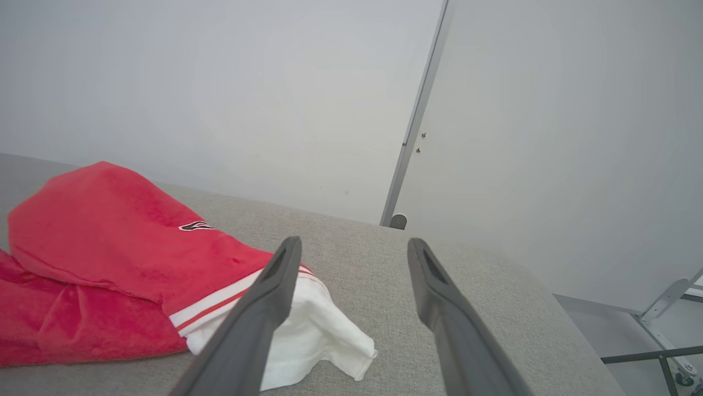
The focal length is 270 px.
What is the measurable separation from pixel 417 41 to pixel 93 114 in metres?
0.720

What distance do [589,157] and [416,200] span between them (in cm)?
42.7

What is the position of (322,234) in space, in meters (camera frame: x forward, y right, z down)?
(0.388, -0.040, 0.053)

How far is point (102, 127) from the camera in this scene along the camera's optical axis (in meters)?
0.603

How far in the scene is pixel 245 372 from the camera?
0.205ft

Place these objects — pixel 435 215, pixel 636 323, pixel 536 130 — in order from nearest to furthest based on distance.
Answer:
pixel 536 130
pixel 435 215
pixel 636 323

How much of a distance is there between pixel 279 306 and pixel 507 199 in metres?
0.759

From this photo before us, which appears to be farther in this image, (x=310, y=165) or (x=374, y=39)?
(x=310, y=165)

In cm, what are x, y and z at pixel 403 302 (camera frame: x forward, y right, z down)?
(30.2, 5.9, 11.8)

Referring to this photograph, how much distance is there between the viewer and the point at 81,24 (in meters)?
0.495

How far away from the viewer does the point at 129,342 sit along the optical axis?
18.0 cm

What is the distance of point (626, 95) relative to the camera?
1.858 ft

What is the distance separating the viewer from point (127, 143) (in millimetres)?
620

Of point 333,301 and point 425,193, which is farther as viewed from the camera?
point 425,193

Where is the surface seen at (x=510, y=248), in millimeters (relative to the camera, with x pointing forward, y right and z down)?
(781, 466, 148)

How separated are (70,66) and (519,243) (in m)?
1.177

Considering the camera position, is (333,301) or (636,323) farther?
(636,323)

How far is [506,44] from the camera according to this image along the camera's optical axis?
53.6 centimetres

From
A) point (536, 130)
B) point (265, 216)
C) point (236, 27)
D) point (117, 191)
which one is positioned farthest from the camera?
point (536, 130)

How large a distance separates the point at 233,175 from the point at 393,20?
1.587 ft

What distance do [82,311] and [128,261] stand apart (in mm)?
41

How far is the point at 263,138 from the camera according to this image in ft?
2.002

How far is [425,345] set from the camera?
0.260 m
